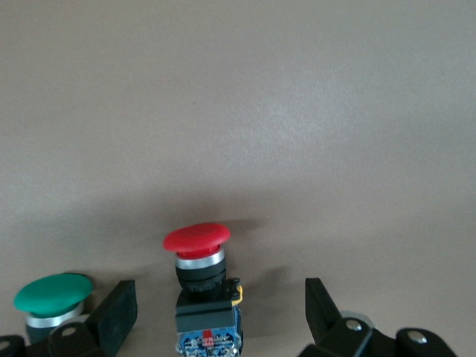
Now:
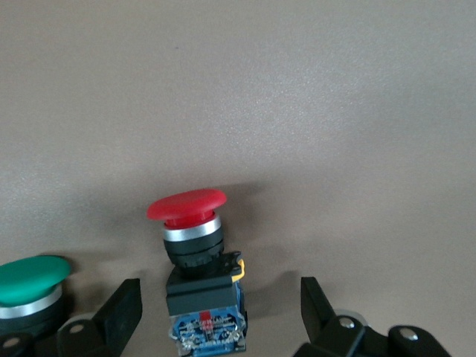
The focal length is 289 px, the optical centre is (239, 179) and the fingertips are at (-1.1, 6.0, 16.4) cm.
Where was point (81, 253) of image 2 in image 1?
[102, 272]
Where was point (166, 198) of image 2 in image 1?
[179, 231]
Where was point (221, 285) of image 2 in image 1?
[222, 309]
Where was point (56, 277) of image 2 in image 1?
[80, 293]
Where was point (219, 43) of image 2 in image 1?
[229, 101]
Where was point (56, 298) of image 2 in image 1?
[79, 312]
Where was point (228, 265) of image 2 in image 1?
[229, 291]
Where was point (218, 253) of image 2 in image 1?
[221, 280]
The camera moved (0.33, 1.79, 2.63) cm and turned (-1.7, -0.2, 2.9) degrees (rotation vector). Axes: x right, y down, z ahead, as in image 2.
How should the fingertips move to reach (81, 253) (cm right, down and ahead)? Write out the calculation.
Match in image 1: (102, 272)
Lens distortion: small
With the camera's turn undone = (102, 272) rotated by (1.7, 0.2, -2.9) degrees = (109, 269)
Shift in x = 109 - 81 = 28 px
Pixels from centre = 109 - 239 = -130 px
Depth = (focal length * move right - pixels from centre * move ahead) / shift = (289 * 0.33 - (-130) * 2.63) / 28 = (95.37 - (-341.9)) / 28 = 437.27 / 28 = 15.6 cm
Right of the camera = (x - centre x) * depth / focal length = (81 - 239) * 15.6 / 289 = -8.5 cm
Down from the camera = (y - centre y) * depth / focal length = (253 - 179) * 15.6 / 289 = 4.0 cm
From the fingertips = (right, down, depth) - fingertips = (-8.5, 4.0, 15.6) - (-1.1, 6.0, 16.4) = (-7.4, -2.0, -0.8) cm
Is that point where the fingertips would close? no
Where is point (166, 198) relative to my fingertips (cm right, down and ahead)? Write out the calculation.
Match in image 1: (179, 231)
Lens distortion: small
With the camera's turn undone = (179, 231) rotated by (1.7, 0.2, -2.9) degrees = (183, 225)
Shift in y = 225 - 198 = 27 px
Pixels from centre = 225 - 179 = 46 px
Depth = (focal length * move down - pixels from centre * move ahead) / shift = (289 * 1.79 - 46 * 2.63) / 27 = (517.31 - 120.98) / 27 = 396.33 / 27 = 14.7 cm
Right of the camera = (x - centre x) * depth / focal length = (166 - 239) * 14.7 / 289 = -3.7 cm
Down from the camera = (y - centre y) * depth / focal length = (198 - 179) * 14.7 / 289 = 1.0 cm
From the fingertips = (right, down, depth) - fingertips = (-3.7, 1.0, 14.7) - (-1.1, 6.0, 16.4) = (-2.6, -5.0, -1.7) cm
Is that point where the fingertips would close? no
